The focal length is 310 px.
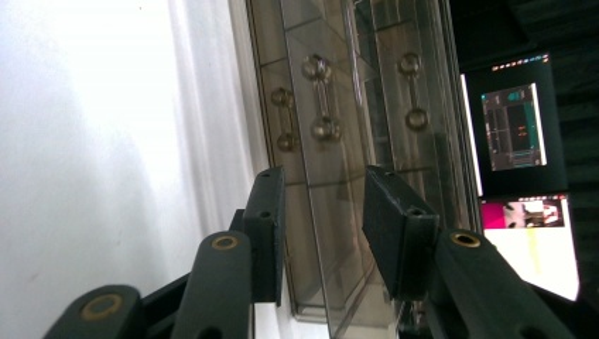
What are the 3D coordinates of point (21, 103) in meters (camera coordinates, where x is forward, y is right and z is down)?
(0.081, -0.073, -0.017)

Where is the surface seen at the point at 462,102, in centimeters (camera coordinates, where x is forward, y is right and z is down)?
(14.1, 7.6, -3.1)

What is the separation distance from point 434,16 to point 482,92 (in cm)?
139.3

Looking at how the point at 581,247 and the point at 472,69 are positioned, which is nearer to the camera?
the point at 472,69

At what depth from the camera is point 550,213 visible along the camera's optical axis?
4.260 ft

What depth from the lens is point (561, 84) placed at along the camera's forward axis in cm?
141.1

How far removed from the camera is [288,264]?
182 millimetres

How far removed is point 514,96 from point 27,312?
1.558 metres

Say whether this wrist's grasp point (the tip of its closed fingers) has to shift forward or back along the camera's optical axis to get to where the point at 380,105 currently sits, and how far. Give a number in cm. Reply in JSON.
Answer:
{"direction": "forward", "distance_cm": 3.6}

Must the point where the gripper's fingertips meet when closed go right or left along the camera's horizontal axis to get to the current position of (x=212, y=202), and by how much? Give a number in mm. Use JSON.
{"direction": "left", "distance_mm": 48}

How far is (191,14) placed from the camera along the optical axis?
0.141 m

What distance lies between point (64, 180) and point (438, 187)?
146 millimetres

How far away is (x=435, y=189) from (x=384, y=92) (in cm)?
5.3

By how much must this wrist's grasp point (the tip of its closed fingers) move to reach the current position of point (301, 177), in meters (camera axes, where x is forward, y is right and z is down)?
(0.060, -0.007, -0.002)

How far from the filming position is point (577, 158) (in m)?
1.443

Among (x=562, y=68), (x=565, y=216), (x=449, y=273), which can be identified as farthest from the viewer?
(x=562, y=68)

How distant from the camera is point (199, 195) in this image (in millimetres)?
133

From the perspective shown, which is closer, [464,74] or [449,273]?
[449,273]

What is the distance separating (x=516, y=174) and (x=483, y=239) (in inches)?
60.18

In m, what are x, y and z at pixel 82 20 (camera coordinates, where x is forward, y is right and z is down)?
(0.097, -0.069, -0.048)

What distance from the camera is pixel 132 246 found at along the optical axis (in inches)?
4.05

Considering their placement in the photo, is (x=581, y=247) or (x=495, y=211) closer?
(x=495, y=211)

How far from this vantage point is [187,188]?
127 mm

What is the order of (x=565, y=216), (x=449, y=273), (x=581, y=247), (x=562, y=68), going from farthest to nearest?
(x=581, y=247) → (x=562, y=68) → (x=565, y=216) → (x=449, y=273)

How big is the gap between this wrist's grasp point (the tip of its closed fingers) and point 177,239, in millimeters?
60

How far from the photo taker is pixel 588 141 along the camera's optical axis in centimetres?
141.7

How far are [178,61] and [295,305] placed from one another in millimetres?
146
